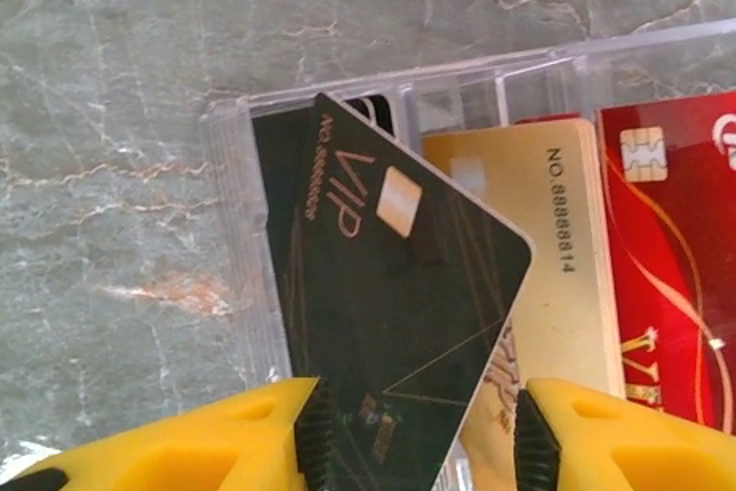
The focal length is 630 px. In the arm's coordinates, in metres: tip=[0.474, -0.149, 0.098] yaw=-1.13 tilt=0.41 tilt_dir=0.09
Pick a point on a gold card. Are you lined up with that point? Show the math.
Gold card: pixel (557, 251)
Spot straight below the gripper: (403, 348)
Gap right in the image ~ 0.031 m
Gap up in the image ~ 0.017 m
Image right, in the arm's axes = (cos(yaw), sin(yaw)) = (cos(-1.13), sin(-1.13)) = (0.427, -0.904)
Image up, in the arm's axes = (-sin(yaw), cos(yaw)) = (0.904, 0.427)
Move = gap right * image right + gap up * image up = 0.031 * (0.427, -0.904) + 0.017 * (0.904, 0.427) = (0.029, -0.021) m
Goal = tip + move = (0.474, -0.149) + (0.029, -0.021) = (0.503, -0.170) m
Distance to move = sqrt(0.029**2 + (-0.021)**2) = 0.036 m
Lined up (within 0.02 m)? 0.036 >= 0.02, so no
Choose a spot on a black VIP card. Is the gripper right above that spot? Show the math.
Black VIP card: pixel (391, 335)
Spot straight below the gripper: (403, 348)
Gap right in the image ~ -0.001 m
Gap up in the image ~ 0.002 m
Image right, in the arm's axes = (cos(yaw), sin(yaw)) = (cos(-1.13), sin(-1.13)) = (0.427, -0.904)
Image up, in the arm's axes = (-sin(yaw), cos(yaw)) = (0.904, 0.427)
Move = gap right * image right + gap up * image up = -0.001 * (0.427, -0.904) + 0.002 * (0.904, 0.427) = (0.001, 0.002) m
Goal = tip + move = (0.474, -0.149) + (0.001, 0.002) = (0.475, -0.147) m
Distance to move = sqrt(0.001**2 + 0.002**2) = 0.002 m
Lined up (within 0.02 m)? 0.002 < 0.02, so yes
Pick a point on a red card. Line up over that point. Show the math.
Red card: pixel (712, 267)
Spot straight below the gripper: (403, 348)
Gap right in the image ~ 0.061 m
Gap up in the image ~ 0.013 m
Image right, in the arm's axes = (cos(yaw), sin(yaw)) = (cos(-1.13), sin(-1.13)) = (0.427, -0.904)
Image up, in the arm's axes = (-sin(yaw), cos(yaw)) = (0.904, 0.427)
Move = gap right * image right + gap up * image up = 0.061 * (0.427, -0.904) + 0.013 * (0.904, 0.427) = (0.038, -0.050) m
Goal = tip + move = (0.474, -0.149) + (0.038, -0.050) = (0.512, -0.199) m
Distance to move = sqrt(0.038**2 + (-0.050)**2) = 0.063 m
Lined up already (within 0.02 m)? 0.063 >= 0.02, so no
